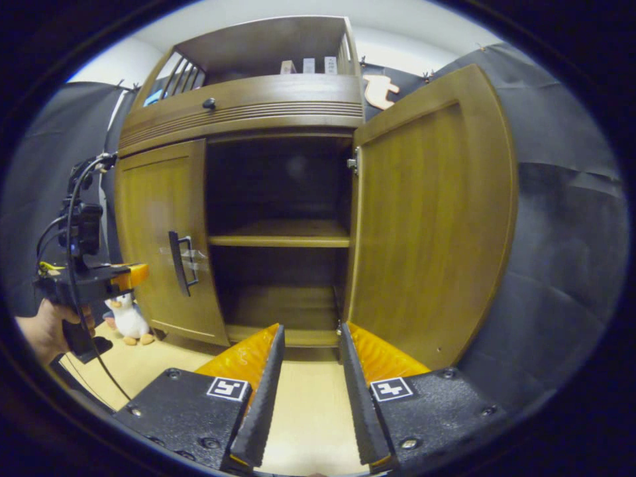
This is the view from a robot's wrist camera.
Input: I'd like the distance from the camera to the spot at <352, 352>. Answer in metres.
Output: 0.102
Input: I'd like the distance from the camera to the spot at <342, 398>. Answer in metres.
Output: 0.352
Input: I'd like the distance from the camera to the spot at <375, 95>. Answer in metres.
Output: 0.830
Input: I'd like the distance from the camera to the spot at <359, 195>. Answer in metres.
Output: 0.330
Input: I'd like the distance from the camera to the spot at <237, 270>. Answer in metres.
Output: 0.736
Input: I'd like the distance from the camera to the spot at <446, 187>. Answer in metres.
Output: 0.139
